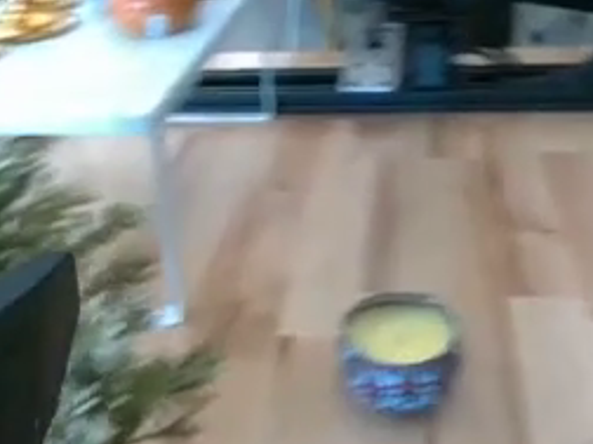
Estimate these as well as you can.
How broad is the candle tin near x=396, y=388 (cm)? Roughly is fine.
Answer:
6 cm or so.
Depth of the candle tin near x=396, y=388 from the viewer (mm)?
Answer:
It's about 391 mm away.
